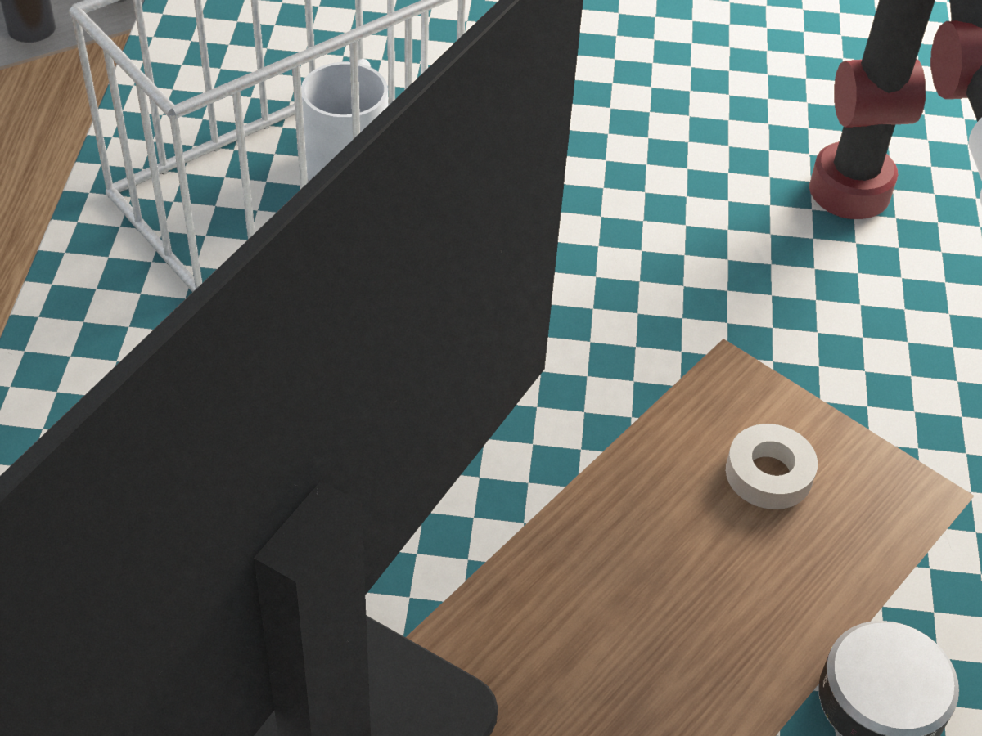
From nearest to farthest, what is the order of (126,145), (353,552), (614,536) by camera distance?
(353,552)
(614,536)
(126,145)

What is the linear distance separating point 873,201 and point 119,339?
0.63 m

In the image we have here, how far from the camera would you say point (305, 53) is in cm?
112.6

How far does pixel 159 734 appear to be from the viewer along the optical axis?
0.73 m

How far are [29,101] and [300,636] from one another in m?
2.10

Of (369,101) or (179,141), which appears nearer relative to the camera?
(179,141)

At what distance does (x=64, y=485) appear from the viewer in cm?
56.1

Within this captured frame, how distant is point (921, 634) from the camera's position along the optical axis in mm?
1009

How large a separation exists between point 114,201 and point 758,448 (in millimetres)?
570

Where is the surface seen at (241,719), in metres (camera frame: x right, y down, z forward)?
(-0.133, 0.188, 0.817)

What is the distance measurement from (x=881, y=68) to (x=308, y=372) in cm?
68.5

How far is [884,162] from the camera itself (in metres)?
1.31

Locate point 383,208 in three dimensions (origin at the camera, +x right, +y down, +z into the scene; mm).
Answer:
(-49, -73, 698)

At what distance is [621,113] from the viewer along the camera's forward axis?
139.7 centimetres

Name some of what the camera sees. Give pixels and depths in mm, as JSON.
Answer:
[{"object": "can", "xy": [887, 683], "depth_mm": 983}]

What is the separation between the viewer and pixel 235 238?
4.171 feet

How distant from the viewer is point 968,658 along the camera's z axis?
1038 millimetres

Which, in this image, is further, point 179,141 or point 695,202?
point 695,202
